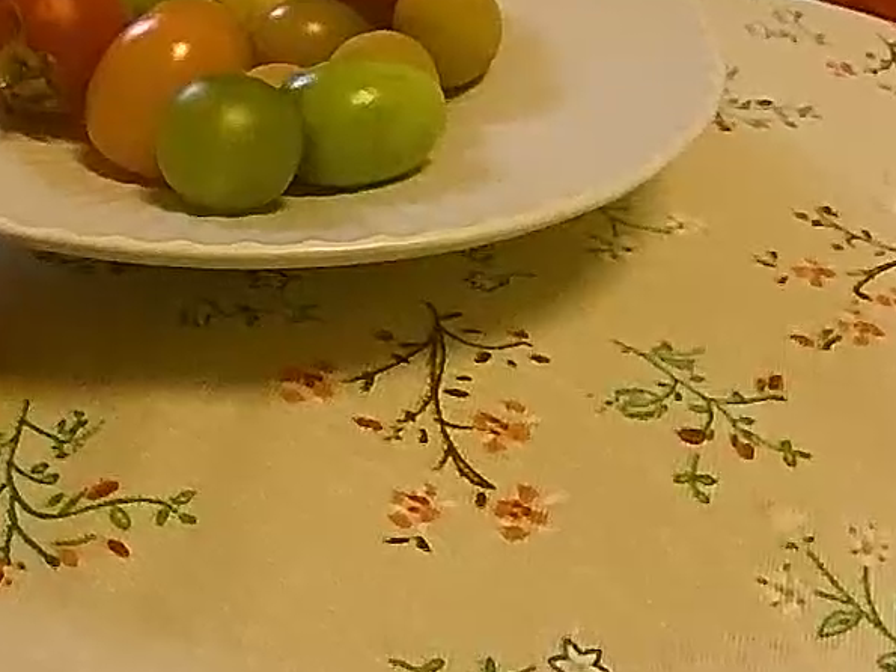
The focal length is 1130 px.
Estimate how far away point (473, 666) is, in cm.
16.7
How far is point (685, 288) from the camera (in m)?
0.23
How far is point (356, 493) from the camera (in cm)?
19.0
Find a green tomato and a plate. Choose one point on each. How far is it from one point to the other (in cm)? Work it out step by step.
Green tomato: pixel (229, 136), depth: about 19.8 cm
Plate: pixel (606, 82), depth: about 23.8 cm
Gap across the image: about 8.3 cm
Depth gap = 23.8 - 19.8 = 4.0 cm
Straight-line distance = sqrt(gap across the image^2 + depth gap^2) = sqrt(8.3^2 + 4.0^2) = 9.2 cm
